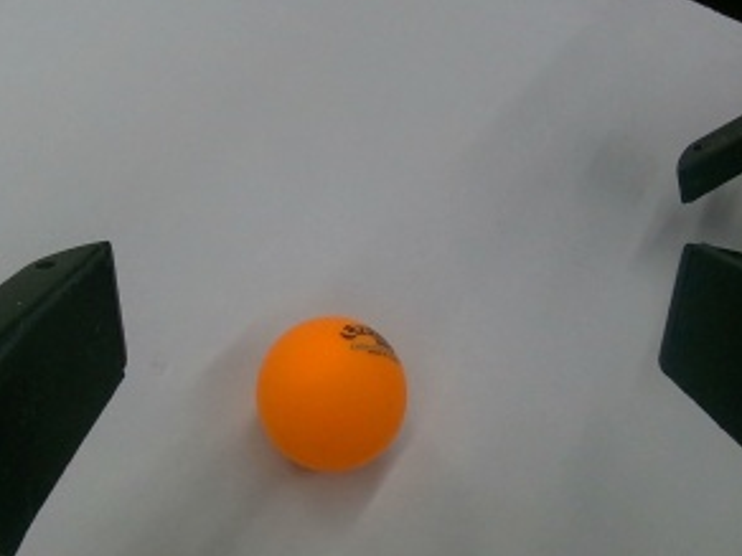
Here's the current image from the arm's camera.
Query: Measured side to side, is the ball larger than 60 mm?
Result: no
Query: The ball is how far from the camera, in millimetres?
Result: 134 mm
